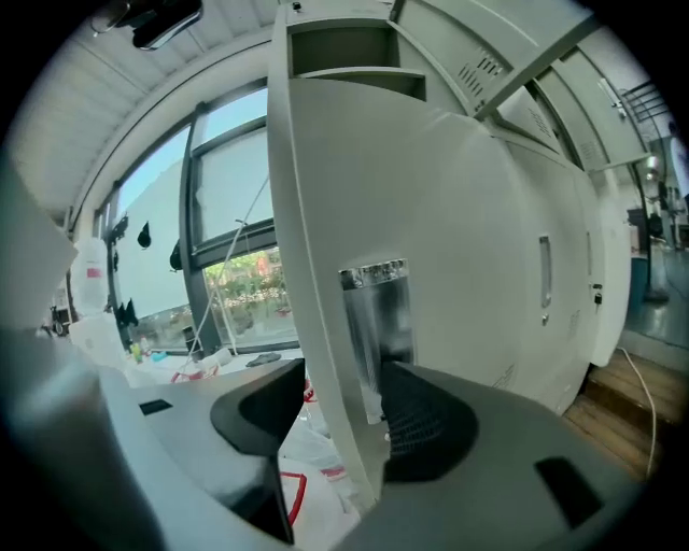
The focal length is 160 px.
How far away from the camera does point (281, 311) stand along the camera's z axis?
2.963ft

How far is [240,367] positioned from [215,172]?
4.140ft

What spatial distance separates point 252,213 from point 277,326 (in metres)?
0.688

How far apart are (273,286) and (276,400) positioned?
2.970 ft

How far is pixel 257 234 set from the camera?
2.692 ft

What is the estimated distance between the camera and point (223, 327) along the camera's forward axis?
95.0 centimetres

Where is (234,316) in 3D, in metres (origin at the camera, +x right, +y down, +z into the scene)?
(-0.718, 0.242, 0.928)

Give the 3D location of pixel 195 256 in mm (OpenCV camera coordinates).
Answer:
(-965, -151, 830)

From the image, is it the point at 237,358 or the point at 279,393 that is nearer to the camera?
the point at 279,393

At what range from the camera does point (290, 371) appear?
0.268 feet

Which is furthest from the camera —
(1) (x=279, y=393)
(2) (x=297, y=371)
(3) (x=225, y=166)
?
(3) (x=225, y=166)

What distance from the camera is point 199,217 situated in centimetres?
84.4

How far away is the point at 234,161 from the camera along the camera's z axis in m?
0.822

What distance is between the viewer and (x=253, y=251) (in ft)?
2.794

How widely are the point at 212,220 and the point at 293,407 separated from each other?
1.219m

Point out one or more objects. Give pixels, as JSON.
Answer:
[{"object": "door", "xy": [451, 216]}, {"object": "shiny metal handle plate", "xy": [376, 313]}]

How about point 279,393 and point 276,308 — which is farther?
point 276,308

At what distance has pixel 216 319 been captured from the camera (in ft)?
3.094
